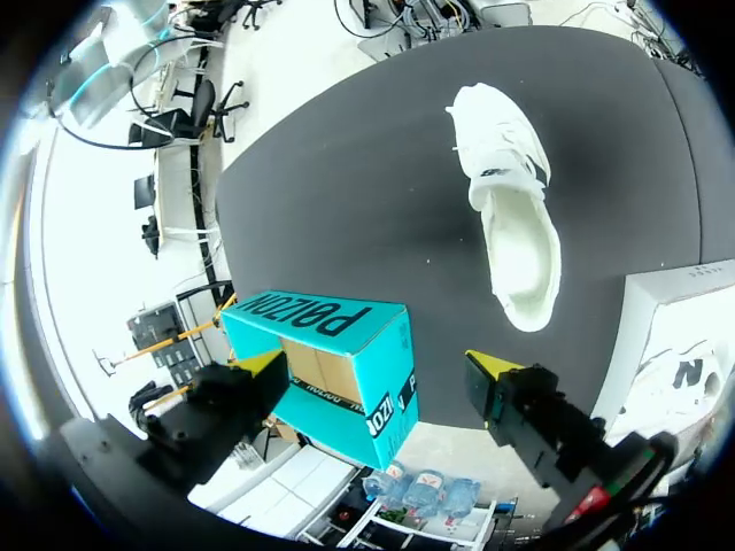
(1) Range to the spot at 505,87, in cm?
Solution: It's roughly 22.2 cm from the lens.
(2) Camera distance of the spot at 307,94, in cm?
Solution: 125.1 cm from the camera.
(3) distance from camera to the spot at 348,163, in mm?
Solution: Approximately 384 mm.
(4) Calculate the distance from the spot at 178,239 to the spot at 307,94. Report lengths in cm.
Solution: Close to 224.1 cm.
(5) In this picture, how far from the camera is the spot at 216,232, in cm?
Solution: The spot at 216,232 sits about 237.7 cm away.
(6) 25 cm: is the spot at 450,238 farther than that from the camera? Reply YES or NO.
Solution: YES
